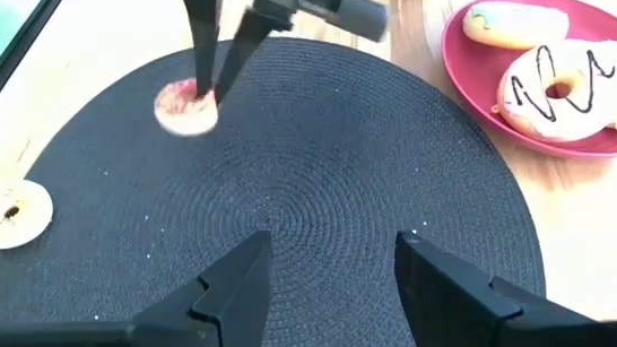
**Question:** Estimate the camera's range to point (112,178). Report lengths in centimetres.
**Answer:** approximately 28.1 centimetres

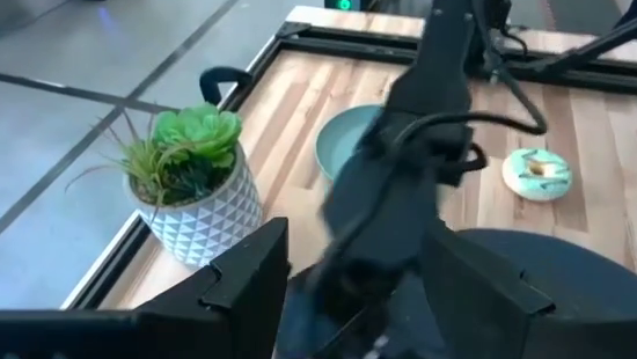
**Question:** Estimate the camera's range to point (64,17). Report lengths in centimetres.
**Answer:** approximately 318.3 centimetres

